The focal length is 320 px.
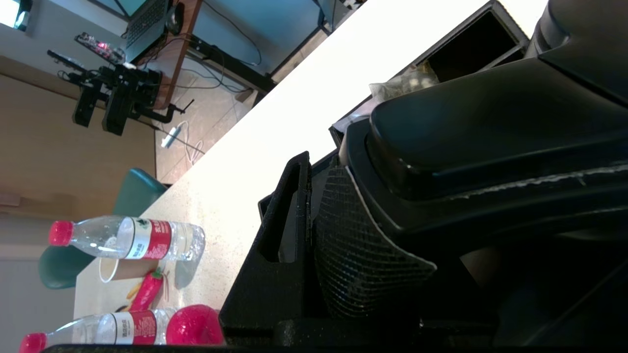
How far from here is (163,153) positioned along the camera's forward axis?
8.811 feet

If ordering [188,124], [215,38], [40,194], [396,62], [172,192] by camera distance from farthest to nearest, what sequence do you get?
[188,124] > [40,194] > [215,38] > [172,192] > [396,62]

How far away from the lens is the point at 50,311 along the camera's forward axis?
1758mm

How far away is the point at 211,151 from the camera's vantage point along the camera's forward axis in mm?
609

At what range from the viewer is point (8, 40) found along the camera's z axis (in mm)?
2313

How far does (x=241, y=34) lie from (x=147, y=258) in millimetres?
1474

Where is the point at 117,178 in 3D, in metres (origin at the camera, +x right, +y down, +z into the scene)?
(-1.478, -0.012, 2.366)

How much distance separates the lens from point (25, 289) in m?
1.757

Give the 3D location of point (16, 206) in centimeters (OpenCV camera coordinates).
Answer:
(-171.0, 15.0, 179.9)

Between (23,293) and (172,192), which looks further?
(23,293)

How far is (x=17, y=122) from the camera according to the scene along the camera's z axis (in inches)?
79.54

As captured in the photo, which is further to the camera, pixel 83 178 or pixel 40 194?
pixel 83 178

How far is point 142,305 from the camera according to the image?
58.6 cm

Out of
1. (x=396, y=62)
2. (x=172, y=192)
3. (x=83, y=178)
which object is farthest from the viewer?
(x=83, y=178)

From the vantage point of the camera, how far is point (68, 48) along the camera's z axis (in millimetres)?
2661

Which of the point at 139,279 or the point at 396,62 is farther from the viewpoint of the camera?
the point at 139,279

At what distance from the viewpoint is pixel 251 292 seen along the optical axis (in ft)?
0.243

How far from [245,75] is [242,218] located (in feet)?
3.626

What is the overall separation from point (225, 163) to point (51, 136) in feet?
7.493

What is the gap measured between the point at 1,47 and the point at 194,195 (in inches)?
107.99

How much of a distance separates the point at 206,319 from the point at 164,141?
2532mm

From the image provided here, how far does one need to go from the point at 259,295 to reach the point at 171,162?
2749mm

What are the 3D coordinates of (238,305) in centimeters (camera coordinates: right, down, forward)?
(-1.7, 2.8, 7.1)
